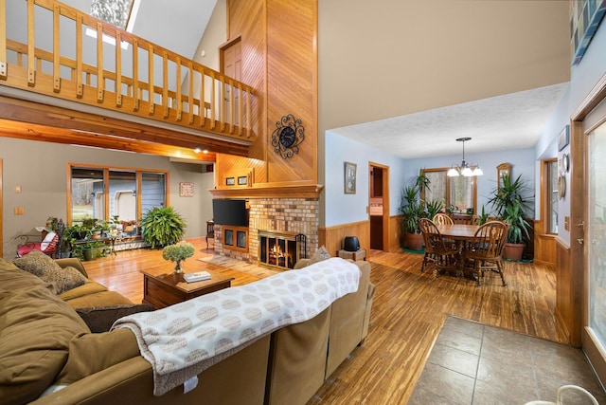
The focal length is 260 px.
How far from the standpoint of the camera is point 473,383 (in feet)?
5.99

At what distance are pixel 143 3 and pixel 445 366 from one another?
784 centimetres

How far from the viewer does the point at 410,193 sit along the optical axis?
6.26 m

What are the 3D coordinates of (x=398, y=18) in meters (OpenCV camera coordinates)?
(1.24, -2.39, 3.37)

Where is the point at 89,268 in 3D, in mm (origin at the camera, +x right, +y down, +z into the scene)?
(-4065, 1262, 4938)

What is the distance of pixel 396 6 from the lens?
338cm

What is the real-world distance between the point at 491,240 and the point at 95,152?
8.31 m

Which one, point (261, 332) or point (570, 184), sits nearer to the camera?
point (261, 332)

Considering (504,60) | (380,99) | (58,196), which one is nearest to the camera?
(504,60)

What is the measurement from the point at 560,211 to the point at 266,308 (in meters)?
3.35

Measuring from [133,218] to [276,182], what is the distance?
4.80 meters

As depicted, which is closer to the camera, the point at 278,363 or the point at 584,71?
the point at 278,363

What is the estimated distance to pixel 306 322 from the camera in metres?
1.43

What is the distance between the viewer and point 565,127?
8.15ft

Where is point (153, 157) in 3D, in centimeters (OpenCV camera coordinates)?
(-417, -124, 725)

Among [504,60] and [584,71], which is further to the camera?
[504,60]

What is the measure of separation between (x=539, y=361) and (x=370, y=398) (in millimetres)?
1467

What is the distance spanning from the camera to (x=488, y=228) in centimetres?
388

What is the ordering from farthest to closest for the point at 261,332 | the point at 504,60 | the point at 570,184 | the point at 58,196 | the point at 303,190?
the point at 58,196
the point at 303,190
the point at 504,60
the point at 570,184
the point at 261,332

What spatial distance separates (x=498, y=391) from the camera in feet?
5.77

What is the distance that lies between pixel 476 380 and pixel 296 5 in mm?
5481

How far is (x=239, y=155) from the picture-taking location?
514 centimetres

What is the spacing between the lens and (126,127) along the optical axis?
353 centimetres
